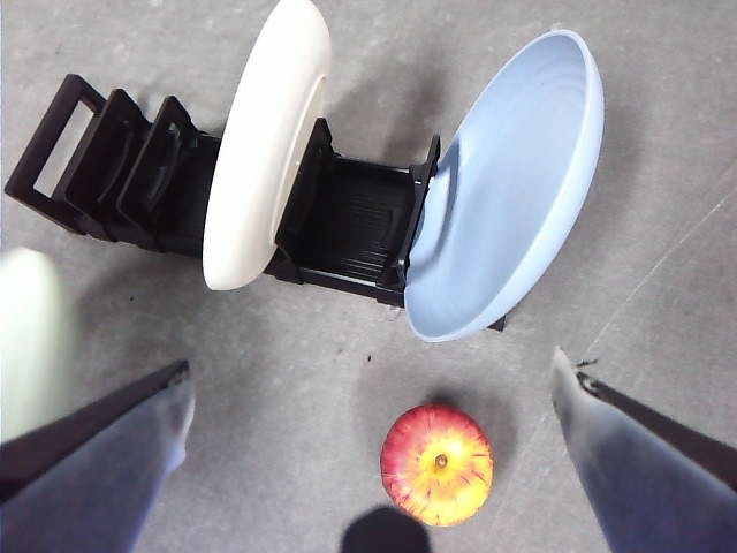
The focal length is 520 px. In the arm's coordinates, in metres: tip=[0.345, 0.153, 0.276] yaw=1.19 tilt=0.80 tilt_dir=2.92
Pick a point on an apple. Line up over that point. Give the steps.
Apple: pixel (437, 462)
Going straight down, the gripper lands at: (423, 450)
Error right in the image ≈ 0.008 m
Error up in the image ≈ -0.006 m
Image right, in the arm's axes = (cos(yaw), sin(yaw)) = (cos(1.19), sin(1.19)) = (0.372, 0.928)
Image up, in the arm's axes = (-sin(yaw), cos(yaw)) = (-0.928, 0.372)
Move = error right × image right + error up × image up = 0.008 × (0.372, 0.928) + (-0.006) × (-0.928, 0.372) = (0.009, 0.005) m
Target = tip + move = (0.345, 0.153) + (0.009, 0.005) = (0.354, 0.158) m
Length of the move = √(0.009² + 0.005²) = 0.010 m
Lined up before moving (within 0.02 m)? 0.010 < 0.02, so yes
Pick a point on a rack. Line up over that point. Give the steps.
Rack: pixel (346, 226)
Going straight down, the gripper lands at: (423, 450)
Error right in the image ≈ -0.063 m
Error up in the image ≈ 0.183 m
Image right, in the arm's axes = (cos(yaw), sin(yaw)) = (cos(1.19), sin(1.19)) = (0.372, 0.928)
Image up, in the arm's axes = (-sin(yaw), cos(yaw)) = (-0.928, 0.372)
Move = error right × image right + error up × image up = -0.063 × (0.372, 0.928) + 0.183 × (-0.928, 0.372) = (-0.193, 0.010) m
Target = tip + move = (0.345, 0.153) + (-0.193, 0.010) = (0.152, 0.163) m
Length of the move = √((-0.193)² + 0.010²) = 0.193 m
Lined up before moving (within 0.02 m)? 0.193 ≥ 0.02, so no
